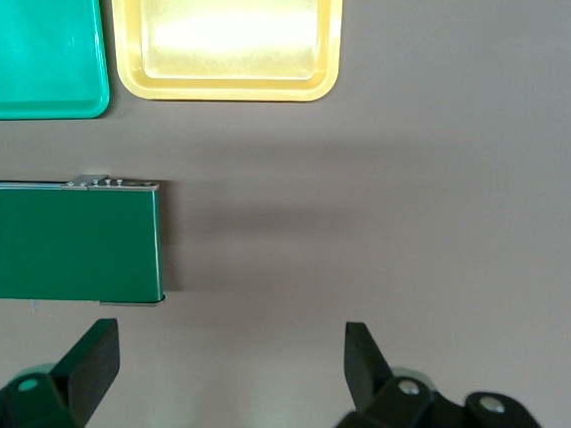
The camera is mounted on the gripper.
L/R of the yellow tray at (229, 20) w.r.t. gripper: left
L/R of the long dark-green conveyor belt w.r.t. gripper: left
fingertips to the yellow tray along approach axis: 33.4 centimetres
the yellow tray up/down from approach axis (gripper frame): up: 23.0 centimetres
